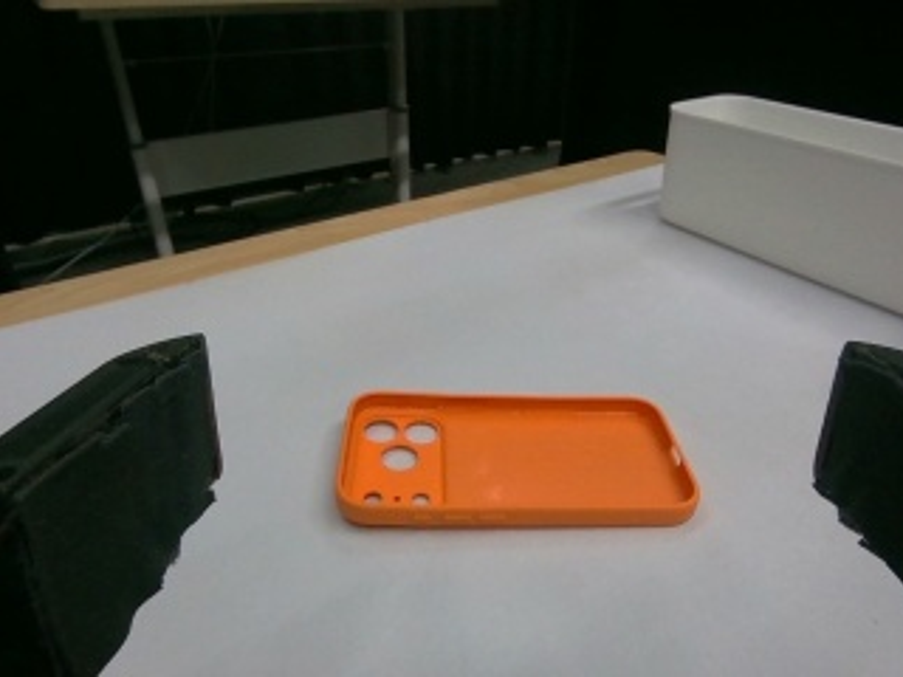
Looking at this photo, what's the depth of the orange phone case in cm?

Around 28.0 centimeters

Let me know the length of the orange phone case. I need it in cm.

Around 15.5 centimeters

